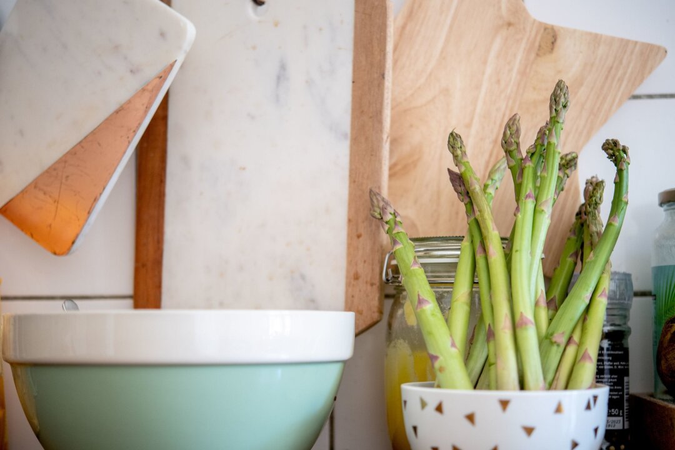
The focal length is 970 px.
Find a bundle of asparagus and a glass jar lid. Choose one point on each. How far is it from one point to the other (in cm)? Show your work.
Bundle of asparagus: pixel (515, 272), depth ~ 55.6 cm
Glass jar lid: pixel (429, 259), depth ~ 64.9 cm
Offset in the image plane ~ 4.1 cm
Depth offset = 64.9 - 55.6 = 9.3 cm
Straight-line distance = sqrt(offset in the image plane**2 + depth offset**2) = sqrt(4.1**2 + 9.3**2) = 10.2 cm
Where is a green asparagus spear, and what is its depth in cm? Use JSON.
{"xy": [494, 269], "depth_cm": 56.4}
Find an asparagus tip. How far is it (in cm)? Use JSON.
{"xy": [559, 101], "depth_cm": 59.9}
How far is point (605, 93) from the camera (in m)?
0.691
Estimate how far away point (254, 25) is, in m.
0.711
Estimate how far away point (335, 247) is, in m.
0.684
